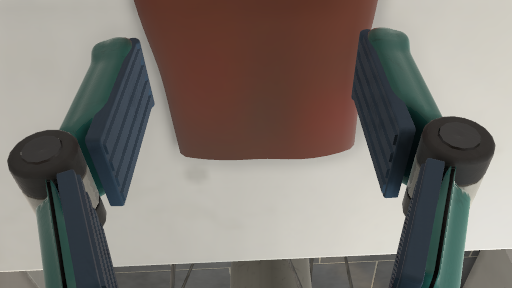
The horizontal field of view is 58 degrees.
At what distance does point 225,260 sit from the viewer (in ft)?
0.971

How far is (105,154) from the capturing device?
10.7 centimetres

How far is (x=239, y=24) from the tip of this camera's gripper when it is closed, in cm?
4.4

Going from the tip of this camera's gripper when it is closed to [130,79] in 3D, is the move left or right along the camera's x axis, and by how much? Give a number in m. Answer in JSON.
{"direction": "left", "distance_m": 0.032}

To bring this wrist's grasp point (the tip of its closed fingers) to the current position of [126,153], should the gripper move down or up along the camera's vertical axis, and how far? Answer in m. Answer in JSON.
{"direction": "down", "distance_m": 0.019}

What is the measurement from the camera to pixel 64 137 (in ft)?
0.339

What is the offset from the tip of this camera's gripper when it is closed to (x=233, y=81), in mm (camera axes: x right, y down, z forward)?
(-8, -9, 51)

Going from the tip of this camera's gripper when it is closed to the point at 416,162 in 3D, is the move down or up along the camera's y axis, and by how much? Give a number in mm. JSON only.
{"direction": "down", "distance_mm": 20}

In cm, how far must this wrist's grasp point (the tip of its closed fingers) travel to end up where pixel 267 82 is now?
5.3

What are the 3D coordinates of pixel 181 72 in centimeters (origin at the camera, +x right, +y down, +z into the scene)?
(-3.0, -2.9, 18.6)

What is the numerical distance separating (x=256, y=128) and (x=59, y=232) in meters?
0.125

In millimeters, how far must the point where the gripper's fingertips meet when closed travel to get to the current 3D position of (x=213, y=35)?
46

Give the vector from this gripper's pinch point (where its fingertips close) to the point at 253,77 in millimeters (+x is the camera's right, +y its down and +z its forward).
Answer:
(0, -10, 50)

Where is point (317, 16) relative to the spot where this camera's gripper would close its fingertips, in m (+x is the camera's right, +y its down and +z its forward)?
(0.024, -0.030, 0.032)

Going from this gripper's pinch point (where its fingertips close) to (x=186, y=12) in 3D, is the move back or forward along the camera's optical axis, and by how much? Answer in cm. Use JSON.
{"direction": "forward", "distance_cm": 3.1}

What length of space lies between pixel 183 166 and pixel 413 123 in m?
0.150

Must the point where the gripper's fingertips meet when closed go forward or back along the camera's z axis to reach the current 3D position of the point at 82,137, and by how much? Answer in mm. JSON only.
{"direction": "back", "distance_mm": 26}

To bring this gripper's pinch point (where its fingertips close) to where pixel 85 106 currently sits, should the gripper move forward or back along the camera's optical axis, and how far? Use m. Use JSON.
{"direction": "back", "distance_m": 0.024}

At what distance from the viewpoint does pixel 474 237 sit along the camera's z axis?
28.1cm

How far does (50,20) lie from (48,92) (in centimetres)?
3.6
